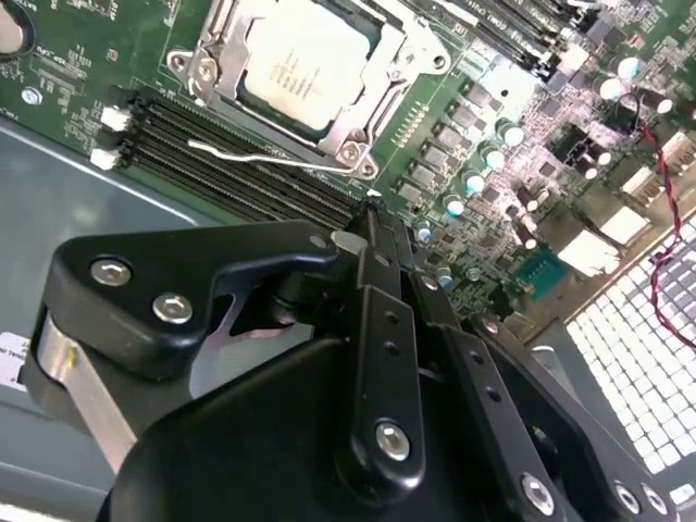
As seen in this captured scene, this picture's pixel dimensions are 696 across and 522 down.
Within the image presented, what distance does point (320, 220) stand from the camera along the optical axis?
221 millimetres

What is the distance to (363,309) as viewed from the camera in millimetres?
94

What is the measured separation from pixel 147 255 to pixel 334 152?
128 mm

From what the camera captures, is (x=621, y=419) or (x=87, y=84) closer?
(x=621, y=419)

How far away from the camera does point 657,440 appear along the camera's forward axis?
0.152 metres

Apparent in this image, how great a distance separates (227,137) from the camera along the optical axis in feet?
0.650

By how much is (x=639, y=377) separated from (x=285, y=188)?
0.172 metres

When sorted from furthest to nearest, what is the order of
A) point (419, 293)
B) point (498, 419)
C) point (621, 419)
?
point (621, 419) > point (419, 293) > point (498, 419)

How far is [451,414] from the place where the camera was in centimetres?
8.5

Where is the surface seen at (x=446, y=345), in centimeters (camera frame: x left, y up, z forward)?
(-2.3, -2.0, 9.7)

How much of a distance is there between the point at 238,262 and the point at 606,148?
0.607ft

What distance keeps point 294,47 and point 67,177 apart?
0.385ft

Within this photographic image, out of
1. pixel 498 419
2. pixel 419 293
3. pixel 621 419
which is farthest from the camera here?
pixel 621 419

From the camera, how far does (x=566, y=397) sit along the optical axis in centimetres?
10.3

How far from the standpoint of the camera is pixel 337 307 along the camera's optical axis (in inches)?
4.40

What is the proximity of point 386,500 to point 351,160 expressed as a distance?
0.161 m

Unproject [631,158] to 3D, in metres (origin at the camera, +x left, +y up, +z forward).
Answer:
(-0.131, 0.046, 0.196)

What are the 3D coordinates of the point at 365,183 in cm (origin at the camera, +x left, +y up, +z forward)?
(-0.9, 3.6, 21.1)

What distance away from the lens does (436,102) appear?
0.620 feet

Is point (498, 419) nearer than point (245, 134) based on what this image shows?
Yes

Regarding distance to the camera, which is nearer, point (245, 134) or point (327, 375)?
point (327, 375)

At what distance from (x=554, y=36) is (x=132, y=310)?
17.9 centimetres

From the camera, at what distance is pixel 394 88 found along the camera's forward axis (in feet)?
0.596
